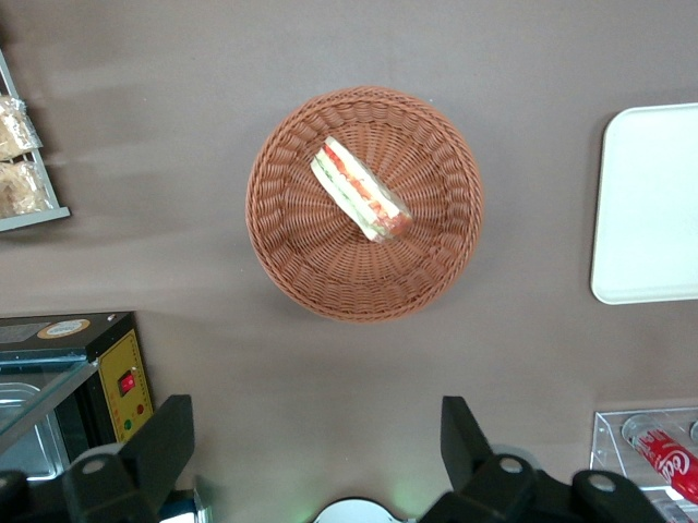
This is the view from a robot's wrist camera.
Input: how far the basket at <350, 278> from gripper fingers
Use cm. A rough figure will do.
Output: Around 43 cm
